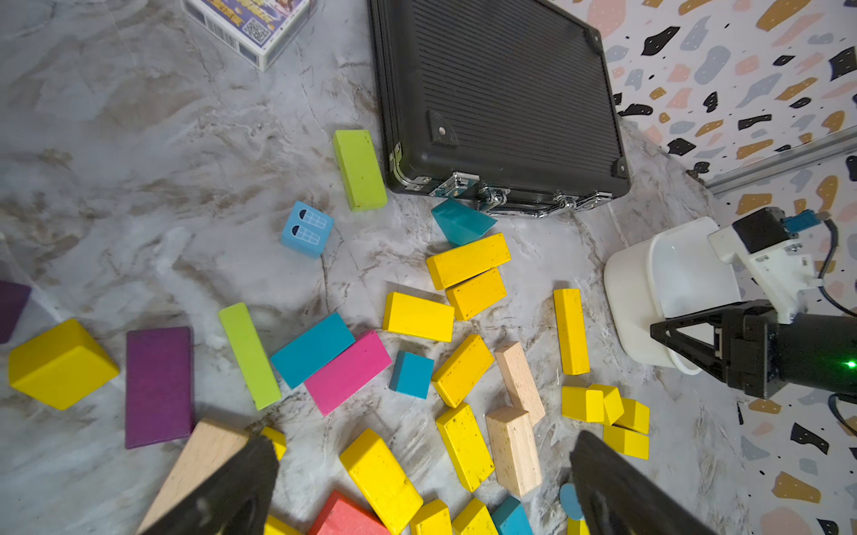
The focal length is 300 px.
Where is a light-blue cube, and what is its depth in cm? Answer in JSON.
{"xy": [308, 229], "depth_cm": 21.5}
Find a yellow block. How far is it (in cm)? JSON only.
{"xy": [370, 463], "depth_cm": 20.4}
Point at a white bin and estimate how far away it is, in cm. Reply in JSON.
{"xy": [667, 277], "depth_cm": 43.9}
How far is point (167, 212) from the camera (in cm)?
19.4
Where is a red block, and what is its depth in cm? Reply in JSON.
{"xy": [343, 519], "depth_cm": 20.4}
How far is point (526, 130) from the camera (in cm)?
28.0
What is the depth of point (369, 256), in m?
0.254
